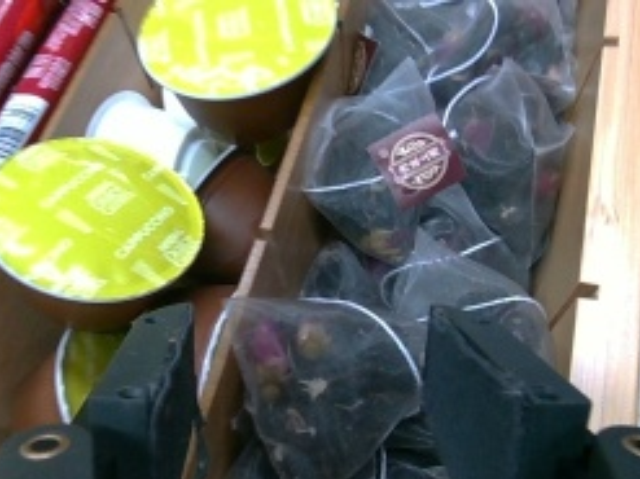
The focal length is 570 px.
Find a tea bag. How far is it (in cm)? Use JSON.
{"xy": [506, 133], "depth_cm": 14.3}
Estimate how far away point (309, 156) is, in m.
0.146
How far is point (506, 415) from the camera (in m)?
0.069
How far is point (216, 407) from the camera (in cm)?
12.0
